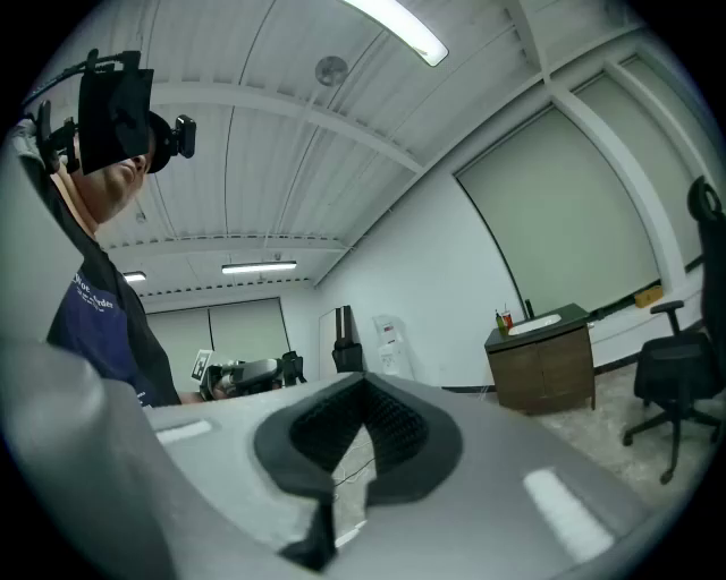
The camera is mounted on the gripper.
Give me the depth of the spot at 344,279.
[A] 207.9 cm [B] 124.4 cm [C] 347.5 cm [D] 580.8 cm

C

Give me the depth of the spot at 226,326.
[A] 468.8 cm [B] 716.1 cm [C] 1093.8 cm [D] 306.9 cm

D

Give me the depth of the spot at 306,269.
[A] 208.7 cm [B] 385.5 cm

B

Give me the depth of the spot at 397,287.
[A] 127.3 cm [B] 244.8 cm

B

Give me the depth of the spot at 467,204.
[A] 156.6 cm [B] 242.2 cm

A

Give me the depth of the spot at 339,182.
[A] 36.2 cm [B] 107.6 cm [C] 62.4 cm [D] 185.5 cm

D

